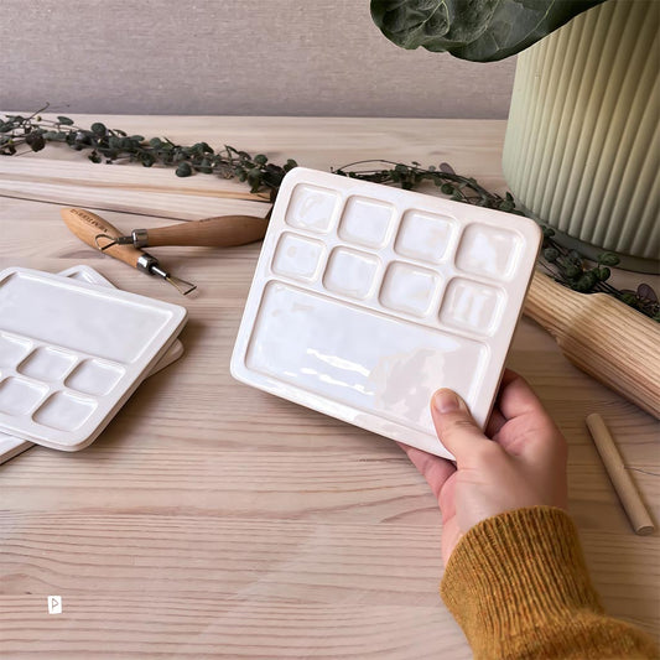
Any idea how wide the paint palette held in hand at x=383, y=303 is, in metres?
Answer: 0.157
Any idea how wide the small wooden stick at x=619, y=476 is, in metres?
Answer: 0.010
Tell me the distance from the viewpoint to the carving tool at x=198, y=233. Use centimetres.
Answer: 74.5
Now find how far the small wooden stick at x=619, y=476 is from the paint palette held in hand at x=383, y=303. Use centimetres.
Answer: 17.5
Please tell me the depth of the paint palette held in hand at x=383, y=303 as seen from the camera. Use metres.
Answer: 0.616
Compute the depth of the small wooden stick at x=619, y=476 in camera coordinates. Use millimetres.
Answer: 589
